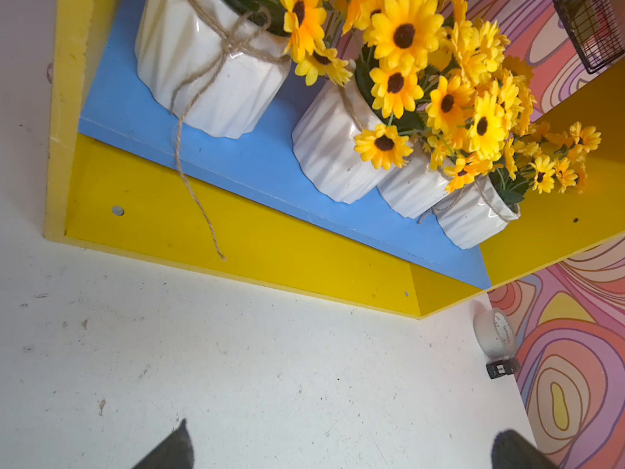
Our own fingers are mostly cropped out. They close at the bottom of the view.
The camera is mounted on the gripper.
Query: If I want the jaws centered on the blue board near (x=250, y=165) vertically in the wrist view, how far up or down do I go?
A. down by 0.046m B. up by 0.046m
Result: B
Query: Please estimate how far the dangling twine near (x=234, y=45) lies ahead of the gripper tips along its pointing axis.
A. 0.277m B. 0.150m
Result: B
Query: Alignment to the dangling twine near (x=234, y=45), two components please: lateral and vertical.
A. right by 0.061m, up by 0.114m B. left by 0.061m, down by 0.114m C. right by 0.061m, down by 0.114m D. left by 0.061m, up by 0.114m
Result: D
